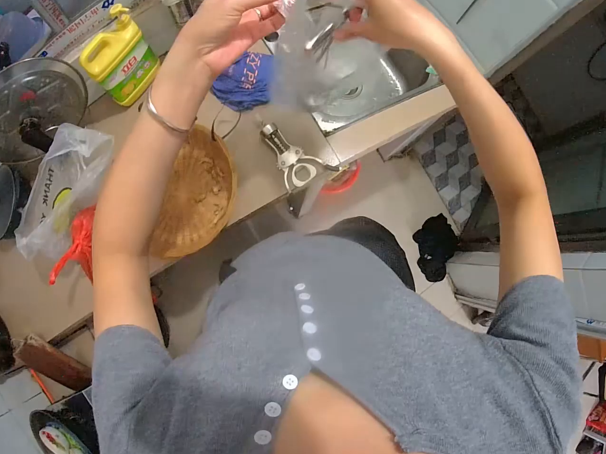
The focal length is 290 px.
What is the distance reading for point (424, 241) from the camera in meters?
1.401

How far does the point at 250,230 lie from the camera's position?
140.0 cm

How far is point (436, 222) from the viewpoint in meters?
1.420

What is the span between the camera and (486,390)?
0.155 metres

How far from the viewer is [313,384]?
0.199m

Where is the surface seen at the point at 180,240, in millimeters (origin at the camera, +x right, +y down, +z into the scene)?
(-254, 31, 570)

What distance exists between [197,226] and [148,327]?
13.49 inches

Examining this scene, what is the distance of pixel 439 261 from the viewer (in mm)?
1390

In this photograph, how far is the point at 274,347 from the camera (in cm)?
20.4

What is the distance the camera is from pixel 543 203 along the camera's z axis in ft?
0.778

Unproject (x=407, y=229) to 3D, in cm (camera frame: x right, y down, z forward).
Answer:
(52.0, 1.7, 140.3)

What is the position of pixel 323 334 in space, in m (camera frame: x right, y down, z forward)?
(0.015, 0.085, 0.220)

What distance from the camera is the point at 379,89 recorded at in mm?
814

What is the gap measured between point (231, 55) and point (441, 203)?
1.429m
